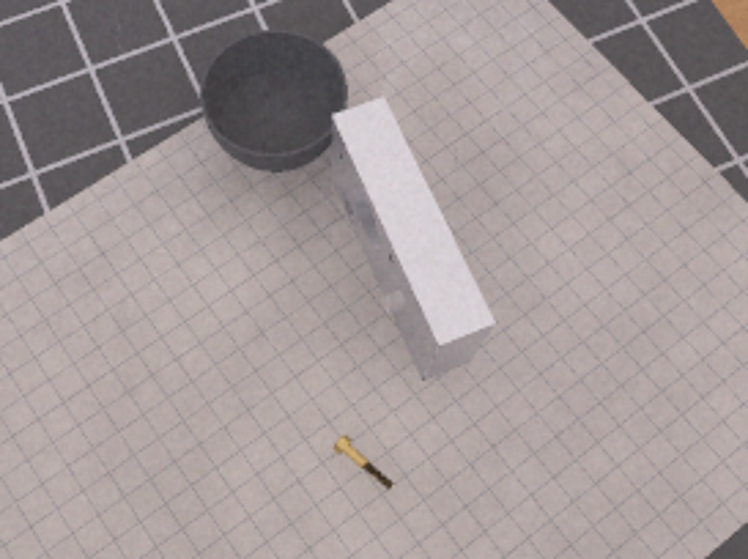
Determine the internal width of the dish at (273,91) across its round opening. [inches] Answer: 3
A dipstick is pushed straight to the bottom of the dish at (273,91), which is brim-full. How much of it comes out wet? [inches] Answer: 1
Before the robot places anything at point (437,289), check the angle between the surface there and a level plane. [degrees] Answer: 0
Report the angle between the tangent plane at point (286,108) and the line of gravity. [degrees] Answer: 90
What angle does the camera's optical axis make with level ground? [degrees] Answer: 68
